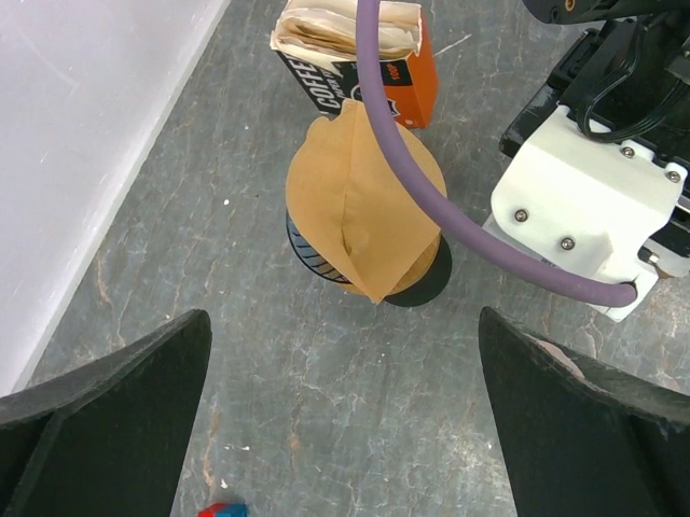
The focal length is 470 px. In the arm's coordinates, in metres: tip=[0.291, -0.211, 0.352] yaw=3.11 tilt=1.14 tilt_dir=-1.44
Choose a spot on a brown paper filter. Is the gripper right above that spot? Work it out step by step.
Brown paper filter: at (361, 221)
Spot straight below the gripper: (458, 350)
Error right in the picture ~ -0.044 m
Error up in the picture ~ 0.087 m
Picture right, in the arm's axes = (cos(yaw), sin(yaw)) = (cos(3.11), sin(3.11)) = (-1.000, 0.032)
Picture up, in the arm's axes = (-sin(yaw), cos(yaw)) = (-0.032, -1.000)
Move = error right * picture right + error up * picture up = -0.044 * (-1.000, 0.032) + 0.087 * (-0.032, -1.000) = (0.041, -0.088) m
Target = tip + move = (0.291, -0.211) + (0.041, -0.088) = (0.332, -0.299) m
Distance to move = sqrt(0.041**2 + (-0.088)**2) = 0.097 m
Lined up (within 0.02 m)? 0.097 >= 0.02, so no
